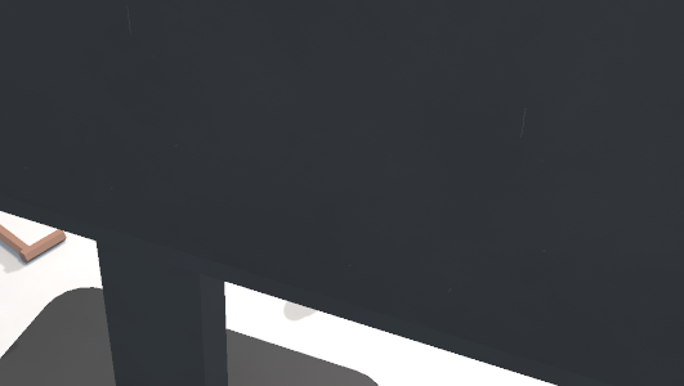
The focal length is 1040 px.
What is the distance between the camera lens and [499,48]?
13.71 inches

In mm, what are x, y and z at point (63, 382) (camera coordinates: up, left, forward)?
(-108, 158, 602)

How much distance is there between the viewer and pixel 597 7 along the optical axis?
326 millimetres

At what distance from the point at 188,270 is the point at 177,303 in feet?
0.085

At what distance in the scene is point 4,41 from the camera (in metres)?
0.434

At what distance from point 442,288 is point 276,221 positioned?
7.5cm

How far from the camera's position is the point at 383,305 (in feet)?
1.460

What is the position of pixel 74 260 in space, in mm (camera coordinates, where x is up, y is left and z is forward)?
(-44, 175, 692)

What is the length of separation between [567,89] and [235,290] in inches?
14.70

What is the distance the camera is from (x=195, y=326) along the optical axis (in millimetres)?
518

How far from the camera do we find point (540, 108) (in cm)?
35.6

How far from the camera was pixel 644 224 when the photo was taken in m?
0.369

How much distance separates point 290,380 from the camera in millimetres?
610
